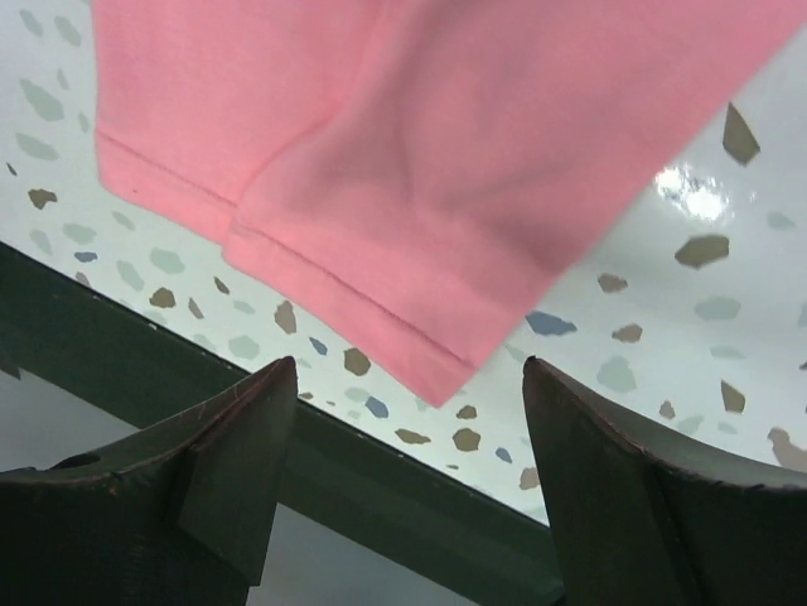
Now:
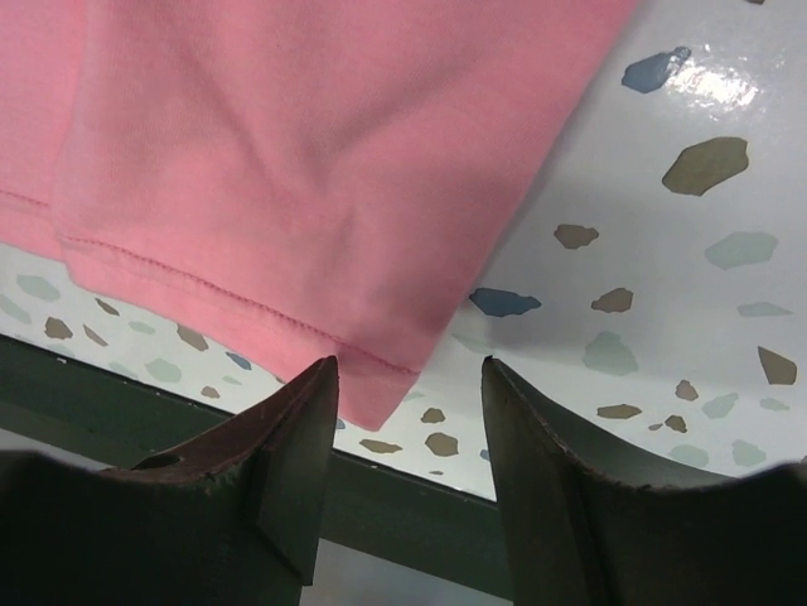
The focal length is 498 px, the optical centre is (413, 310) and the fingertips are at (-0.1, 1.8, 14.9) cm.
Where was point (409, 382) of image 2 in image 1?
[468, 375]
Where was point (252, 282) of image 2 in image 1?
[370, 281]
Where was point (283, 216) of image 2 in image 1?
[412, 239]
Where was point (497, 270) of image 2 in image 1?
[552, 300]
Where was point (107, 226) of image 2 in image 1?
[276, 223]
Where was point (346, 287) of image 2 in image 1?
[439, 295]
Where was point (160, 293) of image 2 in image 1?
[293, 279]
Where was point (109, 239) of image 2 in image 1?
[271, 232]
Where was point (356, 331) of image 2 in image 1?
[437, 329]
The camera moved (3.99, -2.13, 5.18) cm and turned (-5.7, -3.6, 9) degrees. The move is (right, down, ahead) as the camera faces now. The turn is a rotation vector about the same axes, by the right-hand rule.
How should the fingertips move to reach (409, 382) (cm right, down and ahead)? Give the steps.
Match in image 1: (468, 375)
Lens distortion: small
With the camera's turn undone = (468, 375) rotated by (5.7, 3.6, -9) degrees = (505, 314)
Shift in x = 505 - 409 = 96 px
Pixels from centre = 505 - 413 = 92 px
Depth = (focal length * move right - pixels from centre * move ahead) / shift = (498 * 3.99 - 92 * 5.18) / 96 = (1987.02 - 476.56) / 96 = 1510.46 / 96 = 15.7 cm
Right of the camera = (x - centre x) * depth / focal length = (409 - 413) * 15.7 / 498 = -0.1 cm
Down from the camera = (y - centre y) * depth / focal length = (382 - 310) * 15.7 / 498 = 2.3 cm
From the fingertips = (right, down, depth) - fingertips = (-0.1, 2.3, 15.7) - (-0.1, 1.8, 14.9) = (0.0, 0.5, 0.8) cm
Between the fingers? yes
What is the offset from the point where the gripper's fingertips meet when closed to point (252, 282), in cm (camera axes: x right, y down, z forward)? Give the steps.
Match in image 1: (370, 281)
Lens distortion: small
With the camera's turn undone = (370, 281) rotated by (5.7, 3.6, -9) degrees = (393, 236)
Shift in x = 393 - 252 = 141 px
Pixels from centre = 393 - 413 = -20 px
Depth = (focal length * move right - pixels from centre * move ahead) / shift = (498 * 3.99 - (-20) * 5.18) / 141 = (1987.02 - (-103.6)) / 141 = 2090.62 / 141 = 14.8 cm
Right of the camera = (x - centre x) * depth / focal length = (252 - 413) * 14.8 / 498 = -4.8 cm
Down from the camera = (y - centre y) * depth / focal length = (282 - 310) * 14.8 / 498 = -0.8 cm
From the fingertips = (right, down, depth) - fingertips = (-4.8, -0.8, 14.8) - (-0.1, 1.8, 14.9) = (-4.7, -2.6, -0.1) cm
Between the fingers? no
